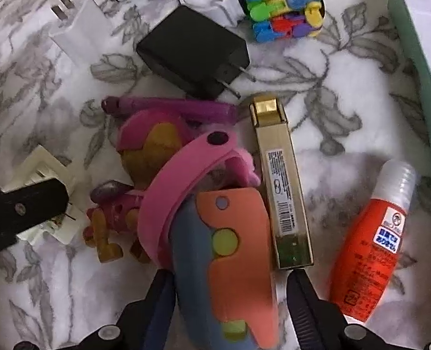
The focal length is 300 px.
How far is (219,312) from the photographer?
0.344ft

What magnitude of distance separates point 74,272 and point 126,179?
6.5 centimetres

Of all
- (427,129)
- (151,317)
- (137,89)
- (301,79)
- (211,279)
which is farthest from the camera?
(137,89)

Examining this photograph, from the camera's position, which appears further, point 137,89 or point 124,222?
point 137,89

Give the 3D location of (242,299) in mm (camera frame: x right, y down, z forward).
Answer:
(10, 48, 106)

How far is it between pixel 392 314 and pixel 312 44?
155mm

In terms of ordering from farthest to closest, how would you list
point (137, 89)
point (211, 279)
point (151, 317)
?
point (137, 89) > point (211, 279) > point (151, 317)

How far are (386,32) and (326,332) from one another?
6.96 inches

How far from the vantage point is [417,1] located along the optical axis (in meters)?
0.14

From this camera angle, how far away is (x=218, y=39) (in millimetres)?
146

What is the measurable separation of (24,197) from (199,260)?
0.08m

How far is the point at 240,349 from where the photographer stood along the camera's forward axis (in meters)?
0.11

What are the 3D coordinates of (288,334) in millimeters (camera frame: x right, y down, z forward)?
(33, 74, 120)

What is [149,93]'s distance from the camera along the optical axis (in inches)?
7.03

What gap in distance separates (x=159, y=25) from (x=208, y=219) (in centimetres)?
11.8

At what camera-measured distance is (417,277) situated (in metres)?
0.11

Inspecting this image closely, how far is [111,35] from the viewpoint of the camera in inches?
8.20

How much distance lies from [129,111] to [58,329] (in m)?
0.14

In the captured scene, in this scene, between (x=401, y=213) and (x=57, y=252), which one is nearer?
(x=401, y=213)

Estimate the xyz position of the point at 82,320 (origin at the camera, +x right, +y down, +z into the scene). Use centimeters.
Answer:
(-8.0, 8.4, 14.7)

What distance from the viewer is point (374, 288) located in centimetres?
10.2

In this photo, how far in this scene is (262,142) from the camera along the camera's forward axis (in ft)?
0.43
